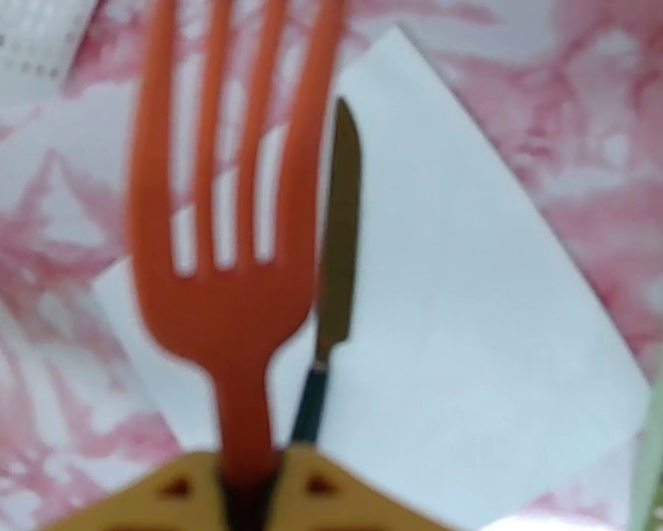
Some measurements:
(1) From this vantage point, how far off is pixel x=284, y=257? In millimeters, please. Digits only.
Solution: 83
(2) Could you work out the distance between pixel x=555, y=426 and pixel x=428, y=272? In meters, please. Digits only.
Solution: 0.084
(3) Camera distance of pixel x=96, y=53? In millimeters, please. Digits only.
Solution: 333
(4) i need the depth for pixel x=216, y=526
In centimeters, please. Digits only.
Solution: 7.2
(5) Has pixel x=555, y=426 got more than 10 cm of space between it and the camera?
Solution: yes
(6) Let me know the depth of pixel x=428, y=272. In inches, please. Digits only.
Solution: 10.6
